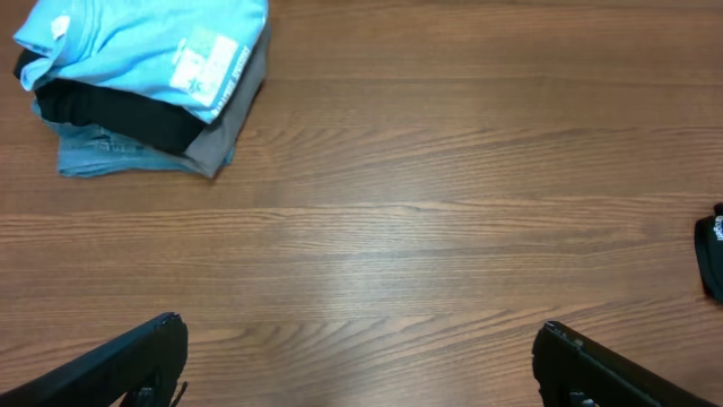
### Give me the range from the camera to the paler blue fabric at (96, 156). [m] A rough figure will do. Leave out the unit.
0.49

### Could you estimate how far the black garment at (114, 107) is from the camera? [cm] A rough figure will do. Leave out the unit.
43

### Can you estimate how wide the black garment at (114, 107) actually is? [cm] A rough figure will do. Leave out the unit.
5

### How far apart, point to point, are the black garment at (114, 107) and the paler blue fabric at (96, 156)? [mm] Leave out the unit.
104

